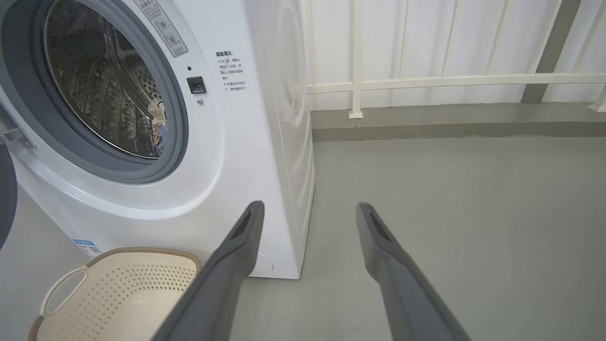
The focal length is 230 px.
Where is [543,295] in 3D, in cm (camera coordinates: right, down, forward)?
(48.4, 25.7, 44.2)

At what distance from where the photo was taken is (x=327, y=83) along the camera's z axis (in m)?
1.07

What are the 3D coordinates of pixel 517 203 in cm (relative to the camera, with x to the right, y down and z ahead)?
(61.3, 10.0, 65.0)

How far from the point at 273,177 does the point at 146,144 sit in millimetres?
379

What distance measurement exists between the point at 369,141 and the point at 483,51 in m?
0.58

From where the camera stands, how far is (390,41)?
95.7 centimetres

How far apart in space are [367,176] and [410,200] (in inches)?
6.83

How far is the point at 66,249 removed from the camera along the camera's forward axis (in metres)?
0.68

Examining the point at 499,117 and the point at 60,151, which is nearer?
the point at 60,151

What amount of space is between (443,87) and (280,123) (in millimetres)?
1027

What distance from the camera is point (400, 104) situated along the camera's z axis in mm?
1139

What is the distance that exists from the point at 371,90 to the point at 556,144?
29.57 inches

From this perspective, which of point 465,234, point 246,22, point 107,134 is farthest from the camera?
point 465,234

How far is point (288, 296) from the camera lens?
515 mm

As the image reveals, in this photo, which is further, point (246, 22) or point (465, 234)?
point (465, 234)

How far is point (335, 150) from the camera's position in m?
1.02

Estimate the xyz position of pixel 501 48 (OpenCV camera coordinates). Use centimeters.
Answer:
(81.1, -49.4, 92.2)

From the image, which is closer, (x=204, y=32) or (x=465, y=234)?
(x=204, y=32)

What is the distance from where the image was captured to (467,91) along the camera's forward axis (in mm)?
1069

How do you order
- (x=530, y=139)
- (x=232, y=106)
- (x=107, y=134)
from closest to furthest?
(x=232, y=106) → (x=107, y=134) → (x=530, y=139)

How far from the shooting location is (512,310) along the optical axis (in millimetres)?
431

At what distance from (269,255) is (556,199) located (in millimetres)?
822

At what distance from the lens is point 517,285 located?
1.534 ft
